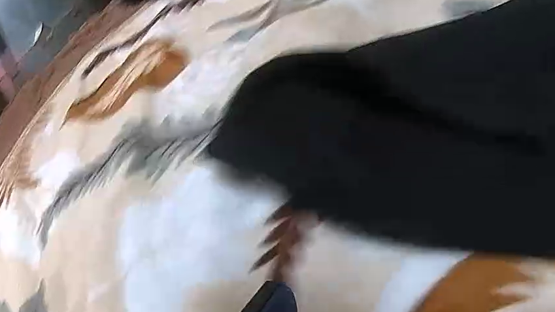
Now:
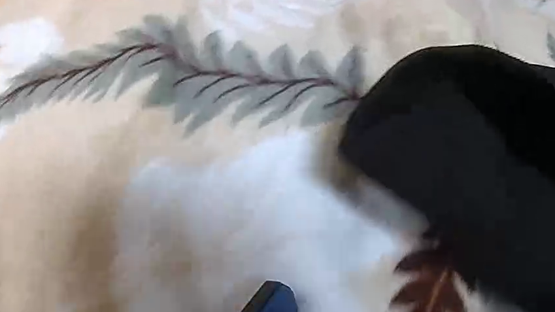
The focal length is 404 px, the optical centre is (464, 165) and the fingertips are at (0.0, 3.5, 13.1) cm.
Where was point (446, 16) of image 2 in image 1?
[304, 36]
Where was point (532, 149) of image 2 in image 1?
[389, 105]
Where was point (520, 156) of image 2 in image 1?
[382, 113]
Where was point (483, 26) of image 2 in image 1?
[351, 25]
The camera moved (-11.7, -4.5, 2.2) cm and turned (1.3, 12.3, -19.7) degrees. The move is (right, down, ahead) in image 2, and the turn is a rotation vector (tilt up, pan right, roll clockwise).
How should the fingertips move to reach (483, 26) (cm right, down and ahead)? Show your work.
In image 1: (351, 25)
Lens distortion: significant, but it mostly cancels in the depth
Corrected for the turn = (351, 25) rotated by (-1.3, -12.3, 19.7) degrees = (312, -22)
Disparity in x = 312 − 483 = -171 px
Pixels from centre = 312 − 464 = -152 px
Depth = (focal length × move right − pixels from centre × move ahead) ÷ disparity = (404 × (-11.7) − (-152) × 2.2) ÷ (-171) = (-4726.8 − (-334.4)) ÷ (-171) = -4392.4 ÷ (-171) = 25.7 cm
Right of the camera ≈ 1.3 cm
Down from the camera ≈ -9.2 cm
Offset = (right, down, depth) − fingertips = (1.3, -9.2, 25.7) − (0.0, 3.5, 13.1) = (1.3, -12.7, 12.6) cm
Between the fingers? no
